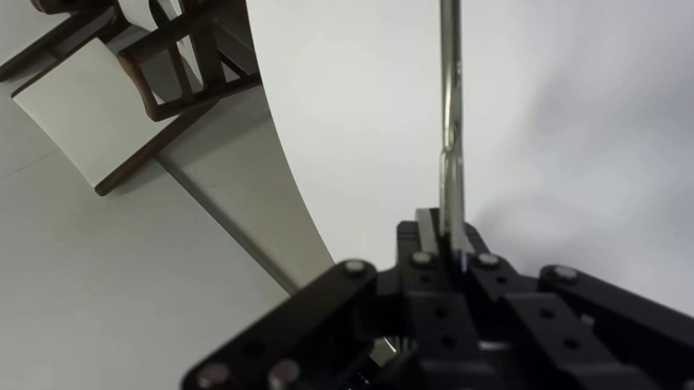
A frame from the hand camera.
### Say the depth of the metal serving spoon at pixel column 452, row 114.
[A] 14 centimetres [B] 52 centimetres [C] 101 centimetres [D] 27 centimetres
[A] 14 centimetres

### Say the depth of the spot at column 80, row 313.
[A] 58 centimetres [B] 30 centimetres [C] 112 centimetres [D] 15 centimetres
[C] 112 centimetres

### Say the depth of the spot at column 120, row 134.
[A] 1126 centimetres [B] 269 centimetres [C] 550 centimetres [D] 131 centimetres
[D] 131 centimetres

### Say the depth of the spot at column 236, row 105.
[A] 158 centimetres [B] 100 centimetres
[A] 158 centimetres

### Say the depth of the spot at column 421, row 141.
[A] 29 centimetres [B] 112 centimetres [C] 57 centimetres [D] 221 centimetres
[A] 29 centimetres

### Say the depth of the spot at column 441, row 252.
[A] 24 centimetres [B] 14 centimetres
[B] 14 centimetres

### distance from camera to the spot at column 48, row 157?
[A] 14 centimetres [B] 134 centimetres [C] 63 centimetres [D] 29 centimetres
[B] 134 centimetres

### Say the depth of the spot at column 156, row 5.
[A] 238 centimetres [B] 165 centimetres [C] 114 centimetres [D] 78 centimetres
[C] 114 centimetres

